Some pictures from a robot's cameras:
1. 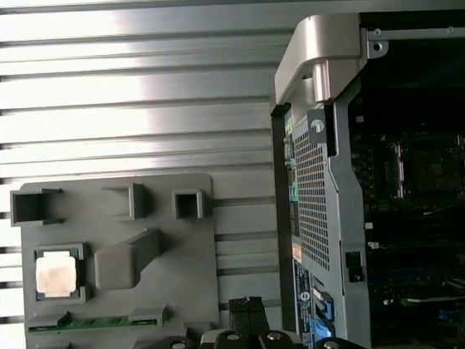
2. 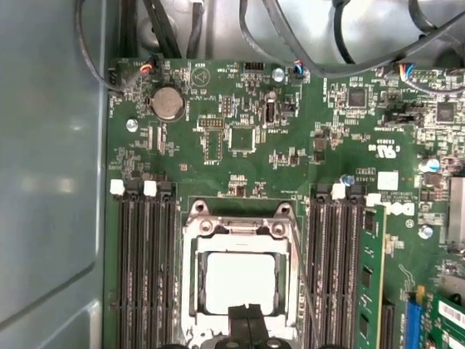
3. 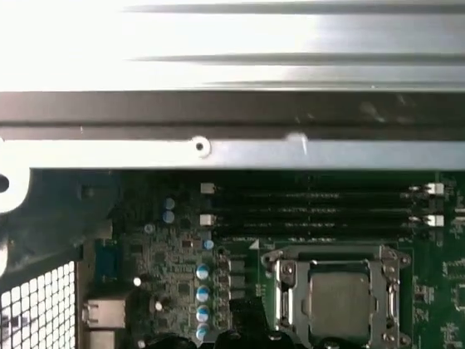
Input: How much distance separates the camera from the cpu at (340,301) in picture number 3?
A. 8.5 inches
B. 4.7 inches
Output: A
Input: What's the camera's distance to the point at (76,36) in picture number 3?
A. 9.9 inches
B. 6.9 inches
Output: A
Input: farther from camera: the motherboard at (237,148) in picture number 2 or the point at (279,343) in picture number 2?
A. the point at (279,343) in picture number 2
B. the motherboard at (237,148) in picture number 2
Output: B
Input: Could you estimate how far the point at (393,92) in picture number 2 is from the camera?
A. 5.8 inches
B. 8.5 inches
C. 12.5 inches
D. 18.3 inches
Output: B
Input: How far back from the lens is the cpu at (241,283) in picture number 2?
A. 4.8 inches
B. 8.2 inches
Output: B
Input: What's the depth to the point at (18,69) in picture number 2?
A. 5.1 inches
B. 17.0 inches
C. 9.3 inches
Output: A
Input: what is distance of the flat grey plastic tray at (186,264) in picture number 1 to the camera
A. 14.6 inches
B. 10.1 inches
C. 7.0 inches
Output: A
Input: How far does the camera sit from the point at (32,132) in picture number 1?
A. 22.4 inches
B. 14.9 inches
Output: B
